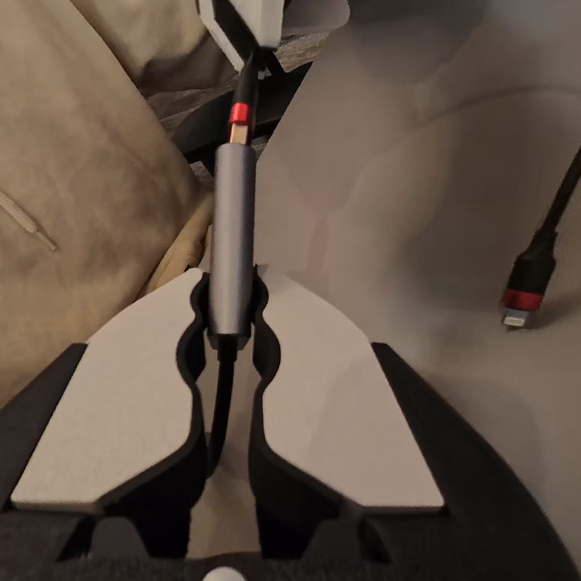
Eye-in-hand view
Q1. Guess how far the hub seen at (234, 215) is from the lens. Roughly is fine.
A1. Roughly 0.11 m

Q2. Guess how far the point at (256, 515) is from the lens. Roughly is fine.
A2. Roughly 0.17 m

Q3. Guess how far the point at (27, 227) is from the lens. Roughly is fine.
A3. Roughly 0.30 m

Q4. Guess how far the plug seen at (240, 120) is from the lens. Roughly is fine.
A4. Roughly 0.12 m

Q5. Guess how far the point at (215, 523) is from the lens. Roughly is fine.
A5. Roughly 0.17 m

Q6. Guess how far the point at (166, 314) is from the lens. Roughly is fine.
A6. Roughly 0.10 m

